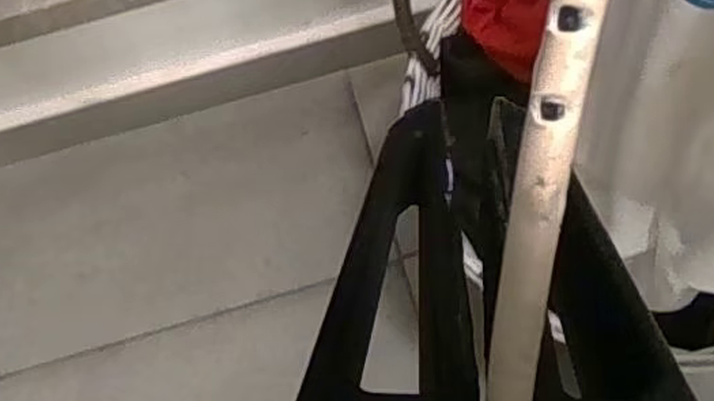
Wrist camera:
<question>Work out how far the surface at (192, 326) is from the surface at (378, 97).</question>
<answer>331 mm</answer>
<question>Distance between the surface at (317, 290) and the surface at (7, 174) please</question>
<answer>388 mm</answer>
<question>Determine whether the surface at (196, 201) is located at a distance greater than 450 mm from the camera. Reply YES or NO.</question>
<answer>YES</answer>
